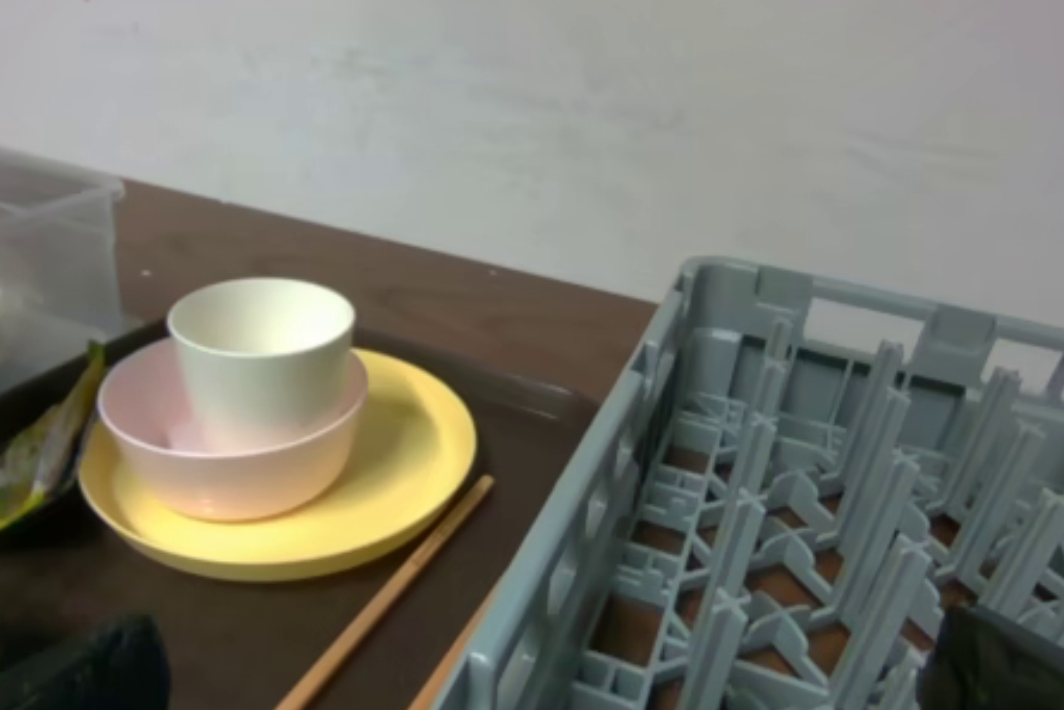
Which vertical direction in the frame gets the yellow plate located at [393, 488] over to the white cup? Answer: up
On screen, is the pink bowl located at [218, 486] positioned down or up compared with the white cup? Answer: down
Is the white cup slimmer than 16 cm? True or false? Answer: true
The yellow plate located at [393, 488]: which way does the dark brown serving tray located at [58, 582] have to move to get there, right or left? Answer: right
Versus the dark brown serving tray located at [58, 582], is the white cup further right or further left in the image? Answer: right
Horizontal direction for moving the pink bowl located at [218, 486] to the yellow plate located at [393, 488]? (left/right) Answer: right
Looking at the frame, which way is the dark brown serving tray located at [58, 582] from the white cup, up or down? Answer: down
